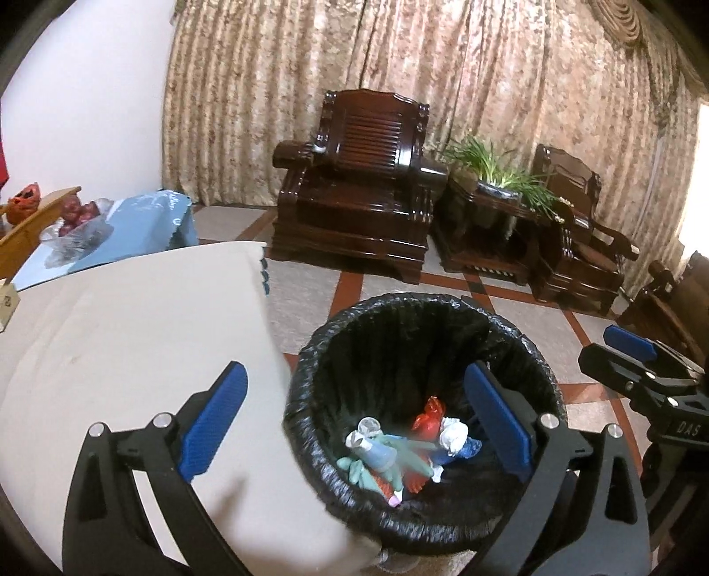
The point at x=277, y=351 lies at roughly 0.34 metres from the camera.
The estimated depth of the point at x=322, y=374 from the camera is 0.29 metres.
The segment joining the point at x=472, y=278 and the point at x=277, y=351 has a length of 1.48 metres.
